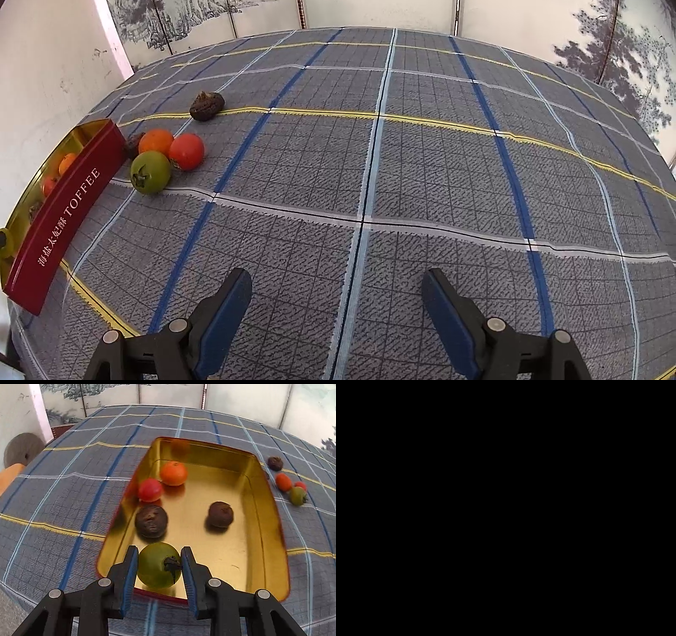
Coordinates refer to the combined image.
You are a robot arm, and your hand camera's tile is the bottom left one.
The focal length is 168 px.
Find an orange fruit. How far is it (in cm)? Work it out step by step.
Pixel: (173, 474)
Endpoints: (159, 473), (187, 473)
Size in pixels = 187 − 159 = 28 px
Actual size ≈ 4.1 cm
Depth = focal length × actual size ÷ size in pixels = 168 × 4.1 ÷ 28 = 24.6 cm
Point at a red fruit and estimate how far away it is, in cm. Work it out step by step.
Pixel: (150, 490)
Endpoints: (137, 496), (162, 484)
Size in pixels = √((162 − 137)² + (496 − 484)²) = 28 px
Actual size ≈ 3.5 cm
Depth = focal length × actual size ÷ size in pixels = 168 × 3.5 ÷ 28 = 21.0 cm
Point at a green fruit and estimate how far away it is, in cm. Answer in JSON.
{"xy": [155, 568], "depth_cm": 12.1}
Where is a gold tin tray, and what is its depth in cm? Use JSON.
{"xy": [270, 513], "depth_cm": 17.5}
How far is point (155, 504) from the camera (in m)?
0.230
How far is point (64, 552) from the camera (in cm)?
18.0
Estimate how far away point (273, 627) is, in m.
0.042
